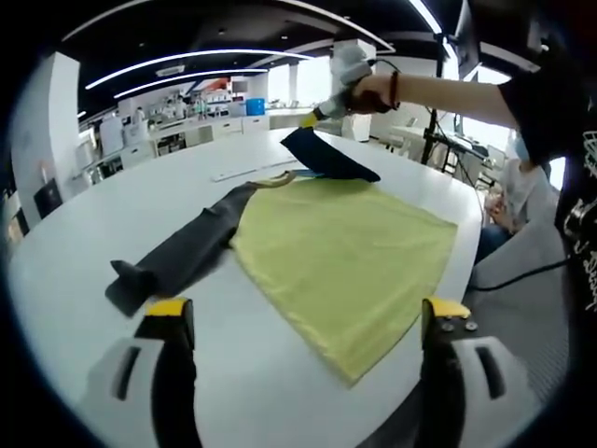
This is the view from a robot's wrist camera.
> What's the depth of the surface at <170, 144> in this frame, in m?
3.537 metres.
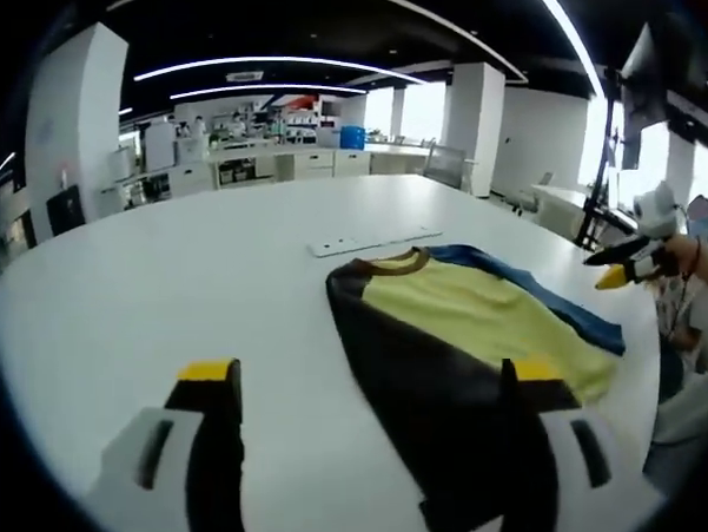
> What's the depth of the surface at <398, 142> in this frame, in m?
4.744 metres.
